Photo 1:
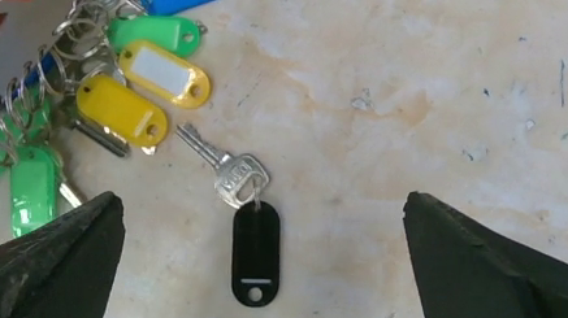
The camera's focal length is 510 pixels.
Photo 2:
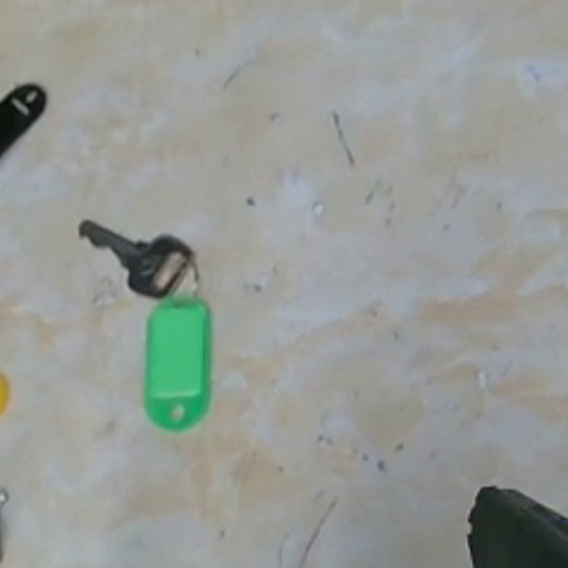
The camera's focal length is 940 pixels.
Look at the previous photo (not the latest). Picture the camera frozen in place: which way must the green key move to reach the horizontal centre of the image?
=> Right.
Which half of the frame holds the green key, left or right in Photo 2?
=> Left.
